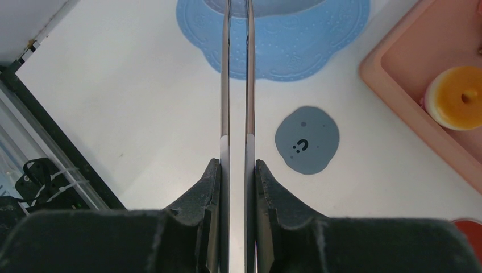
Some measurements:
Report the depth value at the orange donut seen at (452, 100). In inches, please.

Approx. 10.2 inches

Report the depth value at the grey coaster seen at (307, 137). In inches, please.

Approx. 13.0 inches

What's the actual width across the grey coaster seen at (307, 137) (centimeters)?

Approx. 8.4 centimeters

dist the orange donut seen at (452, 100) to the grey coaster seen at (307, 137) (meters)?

Approx. 0.161 meters

